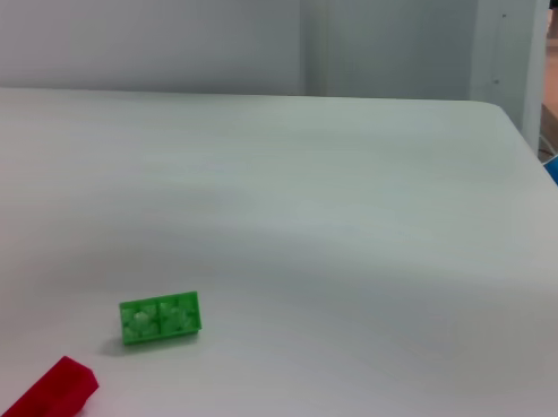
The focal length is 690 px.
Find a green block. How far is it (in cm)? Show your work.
Pixel: (160, 316)
Opposite edges: (122, 324), (199, 312)
Size in pixels = sqrt((199 - 122)^2 + (324 - 312)^2) = 78 px
Physical size ≈ 3.1 cm
Distance = focal length * physical size / size in pixels = 690 * 3.1 / 78 = 27.4 cm
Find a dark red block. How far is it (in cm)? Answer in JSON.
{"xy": [50, 388], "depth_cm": 23.6}
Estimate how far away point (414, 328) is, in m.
0.292
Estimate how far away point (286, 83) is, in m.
0.732
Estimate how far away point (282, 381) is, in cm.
25.9
